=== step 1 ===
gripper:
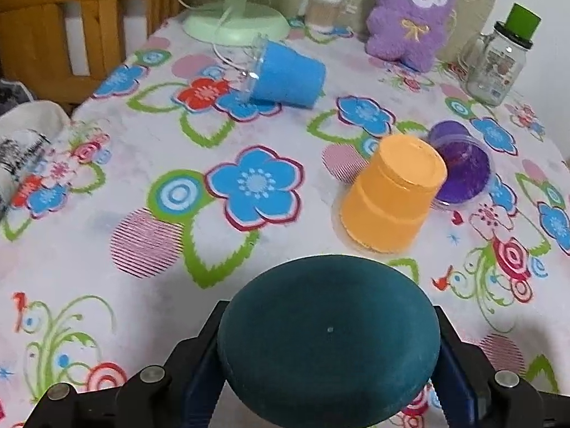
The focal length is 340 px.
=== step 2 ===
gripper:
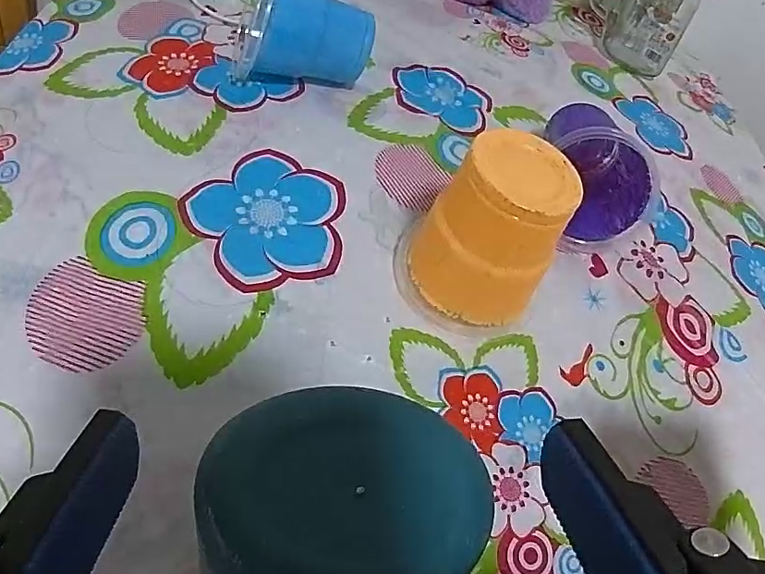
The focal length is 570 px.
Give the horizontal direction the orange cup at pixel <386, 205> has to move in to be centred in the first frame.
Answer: left
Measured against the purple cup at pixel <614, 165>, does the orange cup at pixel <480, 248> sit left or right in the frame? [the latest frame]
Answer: left
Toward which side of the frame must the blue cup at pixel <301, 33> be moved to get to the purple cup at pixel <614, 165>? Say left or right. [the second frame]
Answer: right
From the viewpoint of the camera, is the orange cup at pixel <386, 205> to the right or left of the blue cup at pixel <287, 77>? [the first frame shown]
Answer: right
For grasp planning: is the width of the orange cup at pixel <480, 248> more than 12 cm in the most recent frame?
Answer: no
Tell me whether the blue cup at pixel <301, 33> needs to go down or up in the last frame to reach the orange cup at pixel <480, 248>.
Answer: down
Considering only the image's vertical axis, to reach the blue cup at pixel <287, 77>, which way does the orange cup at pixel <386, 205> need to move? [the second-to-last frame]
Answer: up
